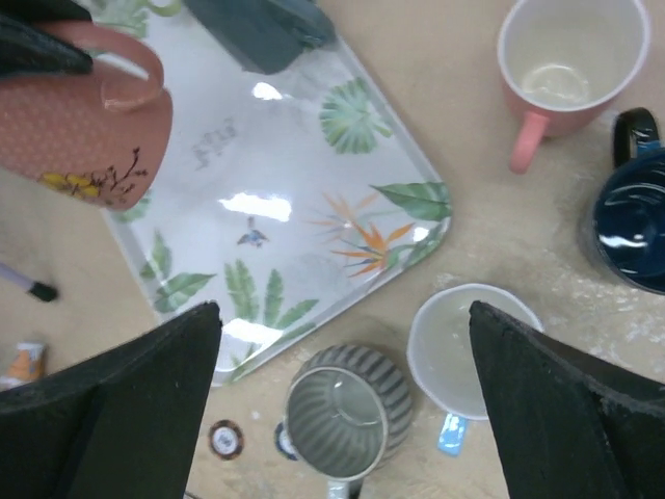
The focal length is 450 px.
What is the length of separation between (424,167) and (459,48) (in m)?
0.109

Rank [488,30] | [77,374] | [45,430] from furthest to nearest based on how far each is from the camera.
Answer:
[488,30]
[77,374]
[45,430]

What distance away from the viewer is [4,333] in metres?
0.567

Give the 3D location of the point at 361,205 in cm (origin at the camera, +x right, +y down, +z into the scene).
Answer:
(2.6, -4.0, 40.7)

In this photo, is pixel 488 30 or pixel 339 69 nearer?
pixel 488 30

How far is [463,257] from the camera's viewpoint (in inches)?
14.93

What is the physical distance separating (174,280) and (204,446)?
17.4 cm

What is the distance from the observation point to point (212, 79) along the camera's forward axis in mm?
462

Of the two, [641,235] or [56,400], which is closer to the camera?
[56,400]

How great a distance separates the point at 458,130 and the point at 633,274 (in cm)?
17.7

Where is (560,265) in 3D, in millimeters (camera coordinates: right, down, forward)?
(182, 13, 353)

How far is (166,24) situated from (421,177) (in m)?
0.323

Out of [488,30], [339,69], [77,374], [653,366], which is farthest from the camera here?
[339,69]

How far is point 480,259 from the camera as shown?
0.374 m

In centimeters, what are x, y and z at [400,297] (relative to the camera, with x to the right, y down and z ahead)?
(6.0, 4.3, 39.7)

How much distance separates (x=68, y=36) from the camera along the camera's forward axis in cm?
20.5

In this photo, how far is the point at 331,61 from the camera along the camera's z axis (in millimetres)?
419

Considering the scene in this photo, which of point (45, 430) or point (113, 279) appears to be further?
point (113, 279)

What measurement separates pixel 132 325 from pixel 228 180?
0.646 ft

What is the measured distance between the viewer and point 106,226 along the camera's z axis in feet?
1.685

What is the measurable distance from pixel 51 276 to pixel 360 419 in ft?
1.324

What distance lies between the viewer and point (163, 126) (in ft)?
0.822

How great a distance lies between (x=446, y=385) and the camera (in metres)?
0.280
